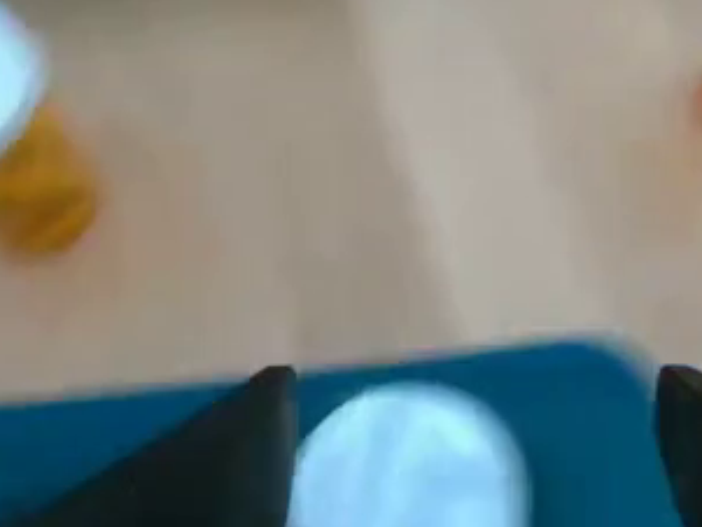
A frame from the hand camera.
- the white cap at pixel <404, 500> depth: 14.3 cm
- which nearer the spot at <1, 120> vs the spot at <136, 127>: the spot at <1, 120>
- true distance the white cap at pixel <404, 500> to the spot at <542, 388>: 4.0 cm
